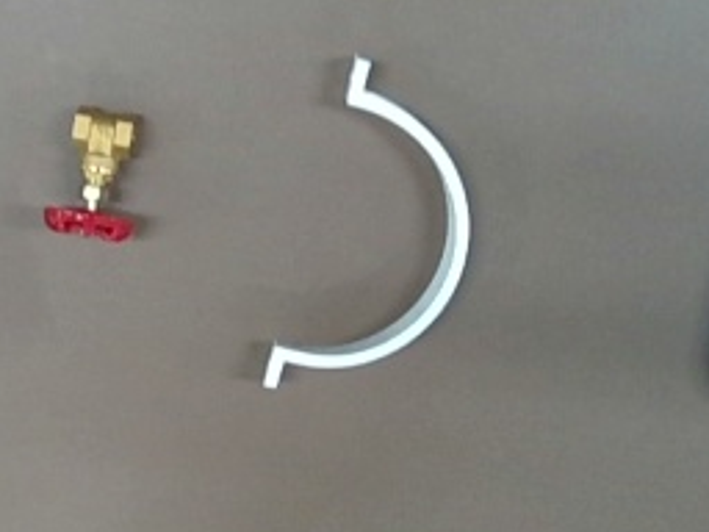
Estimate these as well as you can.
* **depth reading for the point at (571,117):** 0.641 meters
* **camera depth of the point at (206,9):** 0.606 meters
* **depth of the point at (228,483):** 0.675 meters
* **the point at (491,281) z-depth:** 0.659 meters
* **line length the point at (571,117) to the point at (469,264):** 0.102 meters
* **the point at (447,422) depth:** 0.678 meters
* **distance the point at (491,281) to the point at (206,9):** 0.232 meters
